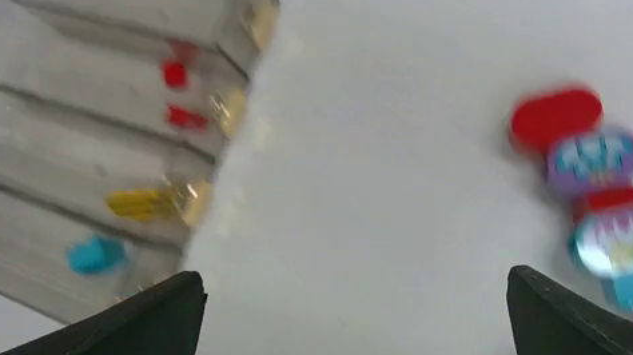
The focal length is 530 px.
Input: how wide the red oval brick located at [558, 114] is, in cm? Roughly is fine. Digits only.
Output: 3
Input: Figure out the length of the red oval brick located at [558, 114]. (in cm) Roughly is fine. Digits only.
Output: 7
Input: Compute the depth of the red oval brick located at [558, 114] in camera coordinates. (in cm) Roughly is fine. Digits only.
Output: 37
